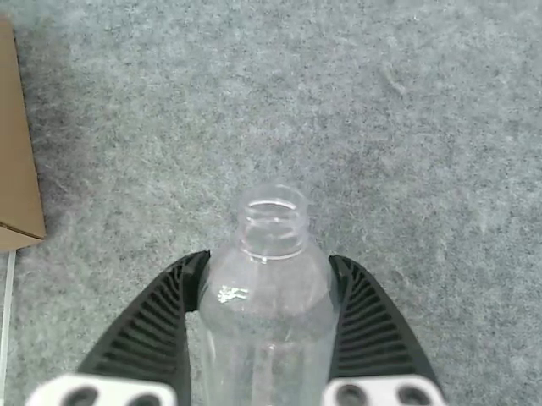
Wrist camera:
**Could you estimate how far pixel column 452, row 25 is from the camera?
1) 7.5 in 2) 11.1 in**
2

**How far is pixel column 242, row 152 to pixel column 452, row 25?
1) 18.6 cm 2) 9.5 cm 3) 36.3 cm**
1

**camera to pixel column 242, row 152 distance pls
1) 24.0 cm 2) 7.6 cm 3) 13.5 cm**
1

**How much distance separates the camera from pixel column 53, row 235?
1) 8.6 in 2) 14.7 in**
1

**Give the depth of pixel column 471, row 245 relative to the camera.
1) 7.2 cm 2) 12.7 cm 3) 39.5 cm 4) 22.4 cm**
4

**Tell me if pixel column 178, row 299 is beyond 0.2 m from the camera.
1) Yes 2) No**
2

